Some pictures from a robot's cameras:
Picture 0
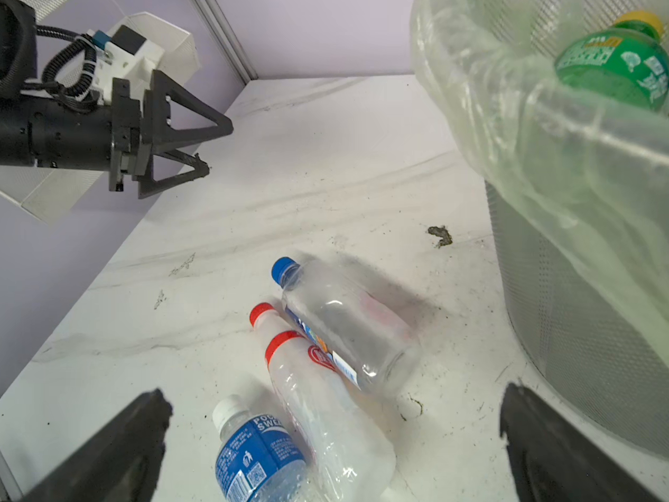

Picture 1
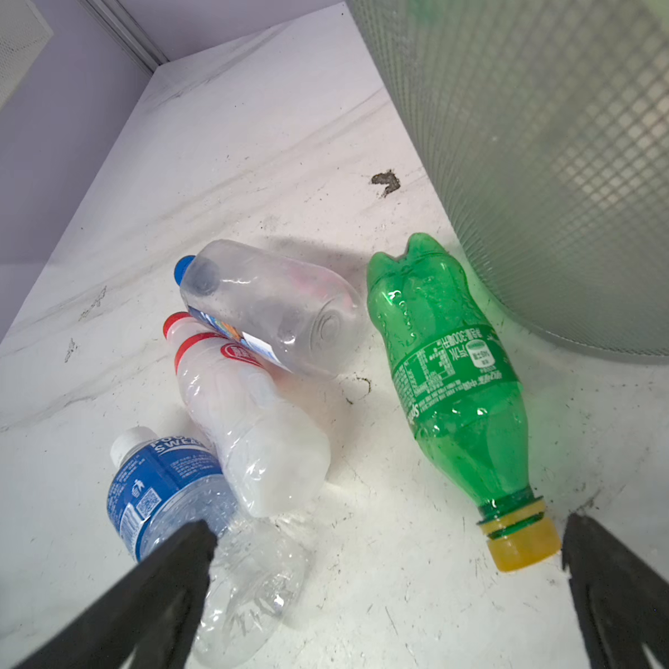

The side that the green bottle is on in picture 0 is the right.
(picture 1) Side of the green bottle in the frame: right.
